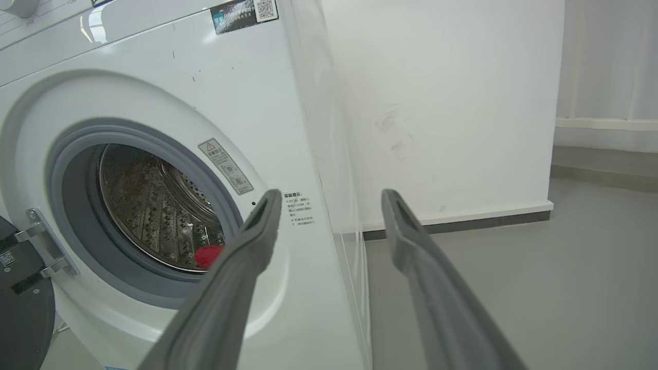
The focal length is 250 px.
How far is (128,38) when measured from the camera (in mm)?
267

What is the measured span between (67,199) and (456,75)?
3.271 ft

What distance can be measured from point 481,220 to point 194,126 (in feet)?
3.32

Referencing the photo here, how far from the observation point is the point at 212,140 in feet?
1.05

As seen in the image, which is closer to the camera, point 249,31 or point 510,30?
point 249,31

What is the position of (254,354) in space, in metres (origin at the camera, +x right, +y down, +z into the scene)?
(-0.134, 0.319, 0.455)

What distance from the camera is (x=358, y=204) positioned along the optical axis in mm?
1005

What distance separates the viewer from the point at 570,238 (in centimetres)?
82.3

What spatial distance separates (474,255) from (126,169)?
105.7cm

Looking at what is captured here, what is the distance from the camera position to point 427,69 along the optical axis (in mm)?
800

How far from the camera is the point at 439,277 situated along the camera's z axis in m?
0.07

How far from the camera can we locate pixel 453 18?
2.425 feet

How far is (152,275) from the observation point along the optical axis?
1.640 feet

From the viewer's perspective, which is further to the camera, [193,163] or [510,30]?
[510,30]

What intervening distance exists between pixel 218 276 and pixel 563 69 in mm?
1654

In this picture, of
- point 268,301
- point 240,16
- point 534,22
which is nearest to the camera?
point 240,16

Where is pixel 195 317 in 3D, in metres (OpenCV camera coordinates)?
(-0.032, 0.033, 0.060)

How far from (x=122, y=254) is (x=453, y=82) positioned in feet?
3.23

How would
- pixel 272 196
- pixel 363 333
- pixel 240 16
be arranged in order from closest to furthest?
pixel 272 196
pixel 240 16
pixel 363 333

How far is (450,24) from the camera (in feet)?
2.45

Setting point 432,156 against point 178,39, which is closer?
point 178,39

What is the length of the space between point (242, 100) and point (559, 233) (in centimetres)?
110.5

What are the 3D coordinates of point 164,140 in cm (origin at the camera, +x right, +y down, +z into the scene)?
(-21.3, -5.3, 32.9)
